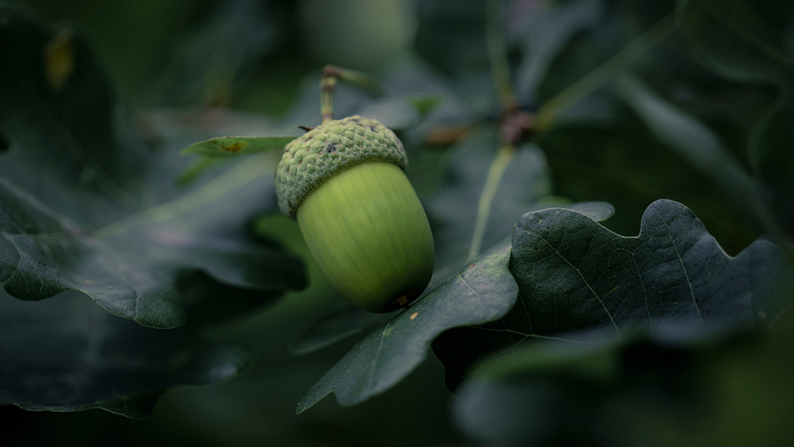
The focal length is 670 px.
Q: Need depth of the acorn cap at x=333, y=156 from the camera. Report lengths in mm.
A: 94 millimeters, roughly.
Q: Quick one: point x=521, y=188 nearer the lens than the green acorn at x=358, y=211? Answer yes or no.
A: No
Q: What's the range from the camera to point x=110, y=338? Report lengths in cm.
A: It's roughly 12.1 centimeters from the lens.
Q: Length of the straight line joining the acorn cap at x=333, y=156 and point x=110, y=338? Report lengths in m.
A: I get 0.059 meters.
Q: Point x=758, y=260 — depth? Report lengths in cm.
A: Roughly 8.1 centimeters.
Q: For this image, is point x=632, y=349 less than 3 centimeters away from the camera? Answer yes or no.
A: No
